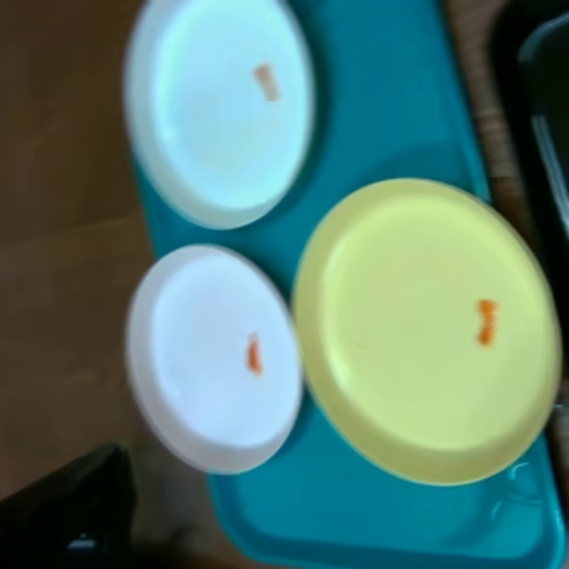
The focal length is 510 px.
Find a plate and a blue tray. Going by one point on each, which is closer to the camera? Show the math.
Plate: at (425, 324), depth ~ 32.9 cm
Blue tray: at (318, 511), depth ~ 41.0 cm
Compare the depths: 32.9 < 41.0
Answer: plate
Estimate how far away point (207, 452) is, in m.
0.450
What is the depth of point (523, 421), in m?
0.287
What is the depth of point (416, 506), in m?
0.357
